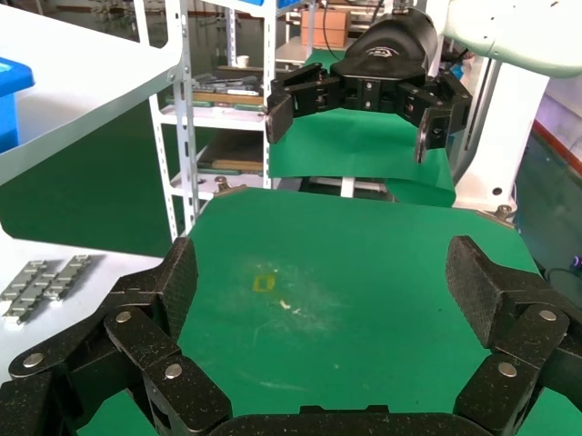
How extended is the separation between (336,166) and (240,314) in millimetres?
1051

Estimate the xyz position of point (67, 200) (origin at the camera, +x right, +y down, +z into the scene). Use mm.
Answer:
(-1324, -105, 2343)

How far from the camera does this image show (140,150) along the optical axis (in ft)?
9.664

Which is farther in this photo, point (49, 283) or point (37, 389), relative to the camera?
point (49, 283)

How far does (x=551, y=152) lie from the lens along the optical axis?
3701 millimetres

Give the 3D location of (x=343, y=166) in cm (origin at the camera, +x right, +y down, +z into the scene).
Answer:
(19.9, -19.5, 150.8)

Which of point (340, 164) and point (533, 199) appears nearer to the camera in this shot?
point (340, 164)

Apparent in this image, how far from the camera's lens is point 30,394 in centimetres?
8.2

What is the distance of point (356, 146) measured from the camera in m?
1.471

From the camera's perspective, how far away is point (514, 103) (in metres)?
1.774

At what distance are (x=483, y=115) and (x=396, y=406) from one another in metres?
1.703

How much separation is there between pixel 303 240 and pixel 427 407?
0.336 meters

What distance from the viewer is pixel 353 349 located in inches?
20.02

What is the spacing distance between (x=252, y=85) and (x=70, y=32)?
1233 millimetres

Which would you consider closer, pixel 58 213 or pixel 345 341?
pixel 345 341

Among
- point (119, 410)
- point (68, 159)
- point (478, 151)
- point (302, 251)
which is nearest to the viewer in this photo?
point (119, 410)

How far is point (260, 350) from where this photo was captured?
498 mm

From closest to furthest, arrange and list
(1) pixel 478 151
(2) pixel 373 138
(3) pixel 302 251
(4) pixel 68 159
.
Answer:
(3) pixel 302 251
(2) pixel 373 138
(1) pixel 478 151
(4) pixel 68 159

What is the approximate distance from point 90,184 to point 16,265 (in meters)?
1.924

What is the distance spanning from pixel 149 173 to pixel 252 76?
1150mm

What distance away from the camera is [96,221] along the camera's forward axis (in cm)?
219.1

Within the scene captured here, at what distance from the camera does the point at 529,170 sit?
333.8 cm

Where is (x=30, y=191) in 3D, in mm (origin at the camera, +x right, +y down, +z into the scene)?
(-1589, -163, 2407)
